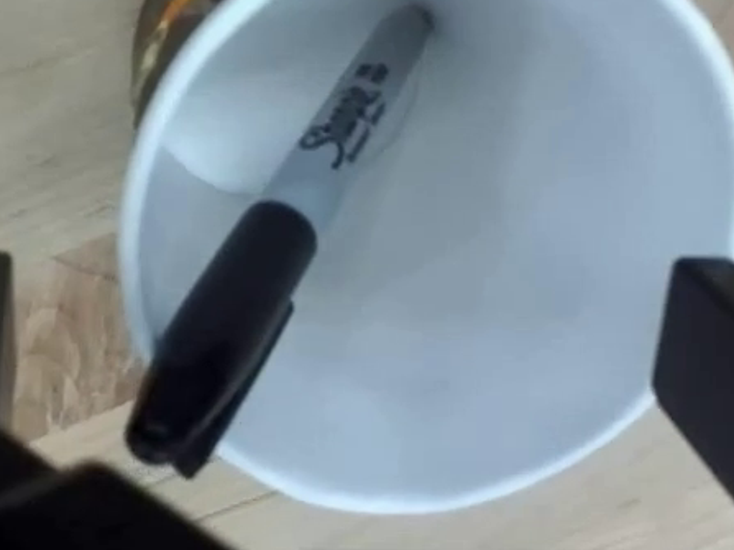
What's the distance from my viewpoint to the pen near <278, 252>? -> 17.5 cm
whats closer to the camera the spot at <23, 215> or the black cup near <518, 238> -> The black cup near <518, 238>
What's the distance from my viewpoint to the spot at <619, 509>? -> 34.1 cm
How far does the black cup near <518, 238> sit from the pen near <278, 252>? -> 5.4 cm
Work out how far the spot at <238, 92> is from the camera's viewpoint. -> 26.0 cm
